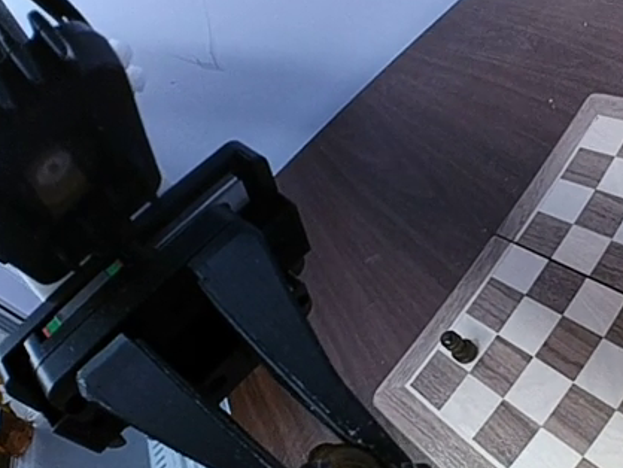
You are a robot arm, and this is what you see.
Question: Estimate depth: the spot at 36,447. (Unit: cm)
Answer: 73.0cm from the camera.

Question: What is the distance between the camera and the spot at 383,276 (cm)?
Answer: 42.5cm, roughly.

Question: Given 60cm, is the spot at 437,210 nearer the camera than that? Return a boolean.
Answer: true

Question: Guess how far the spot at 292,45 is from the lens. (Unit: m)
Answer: That's 0.637m.

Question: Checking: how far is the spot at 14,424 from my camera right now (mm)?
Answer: The spot at 14,424 sits about 751mm away.

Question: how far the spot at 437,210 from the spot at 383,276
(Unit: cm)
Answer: Close to 7.3cm.

